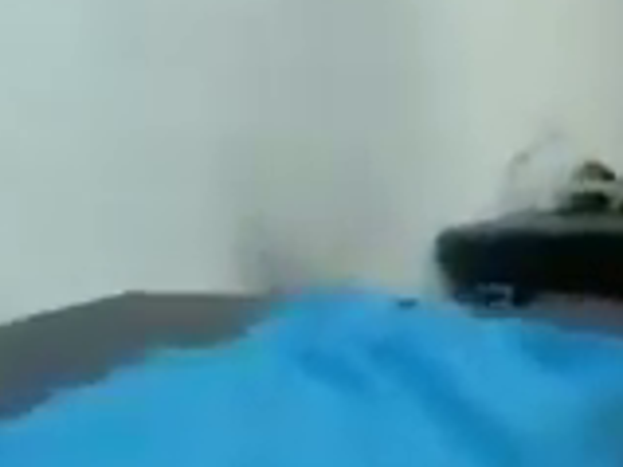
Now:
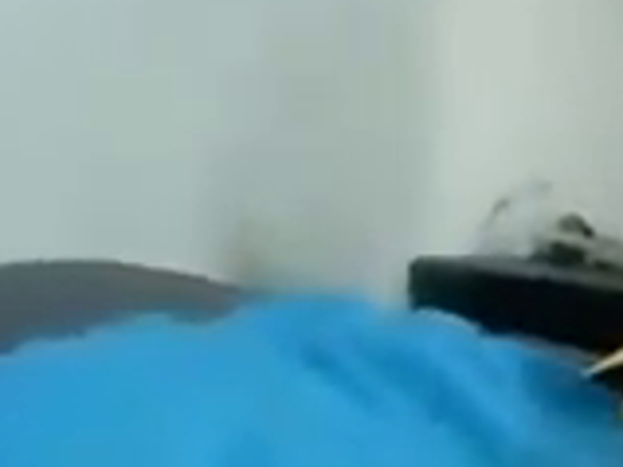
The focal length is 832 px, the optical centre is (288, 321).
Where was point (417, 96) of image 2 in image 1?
[411, 74]
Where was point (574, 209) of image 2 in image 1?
[591, 156]
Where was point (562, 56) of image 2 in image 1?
[551, 6]
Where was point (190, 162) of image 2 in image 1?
[196, 183]
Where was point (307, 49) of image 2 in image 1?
[292, 50]
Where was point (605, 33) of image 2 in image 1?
out of view
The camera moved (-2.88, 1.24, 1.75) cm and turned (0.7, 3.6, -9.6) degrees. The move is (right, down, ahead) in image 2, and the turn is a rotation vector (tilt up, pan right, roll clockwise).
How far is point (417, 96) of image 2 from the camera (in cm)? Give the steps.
Same point in image 1: (411, 74)
Lens distortion: too large to triangulate
Depth by eye: about 134.1 cm
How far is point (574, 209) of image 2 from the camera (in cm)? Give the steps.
Same point in image 1: (591, 156)
Lens distortion: too large to triangulate
Depth by eye: about 202.6 cm
